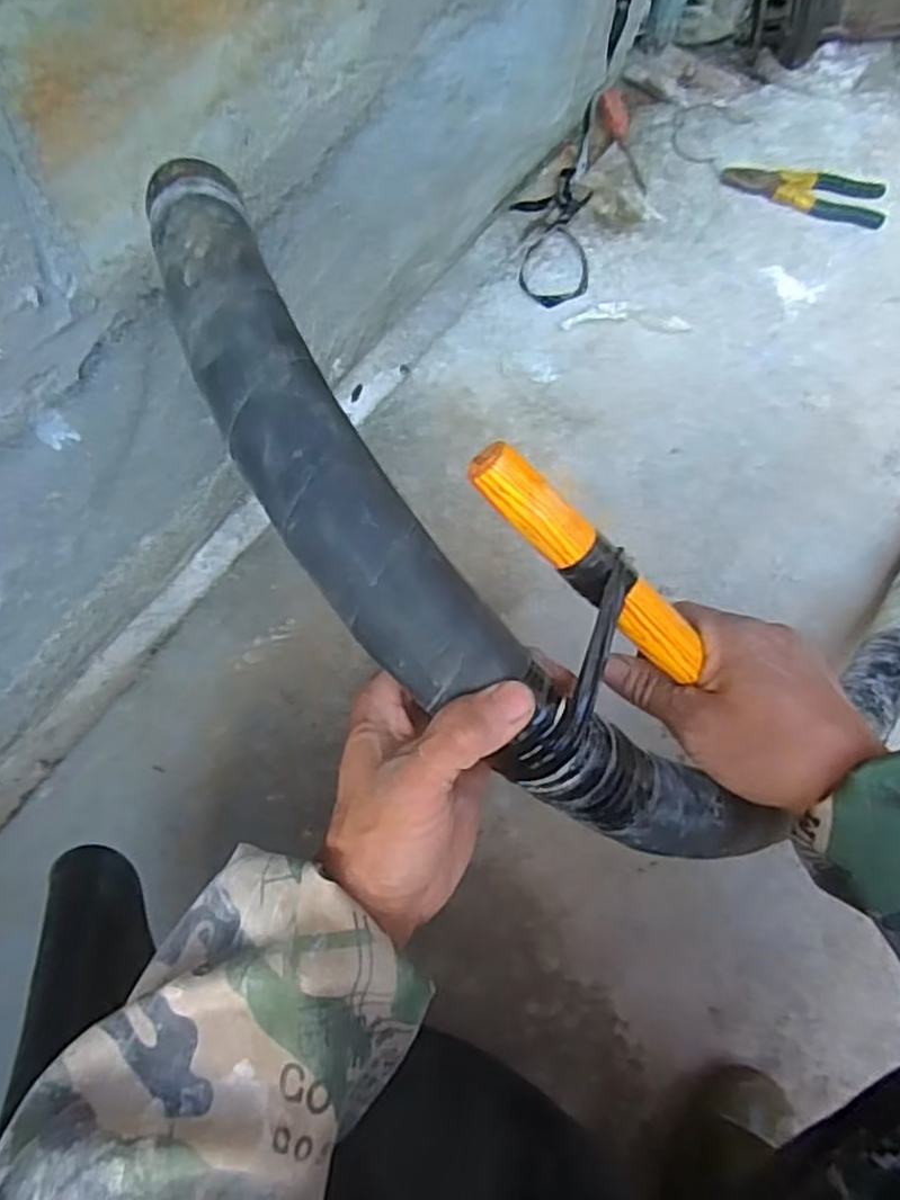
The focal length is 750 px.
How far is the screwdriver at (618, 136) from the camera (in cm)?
92.9
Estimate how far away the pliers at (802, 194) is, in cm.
90.8
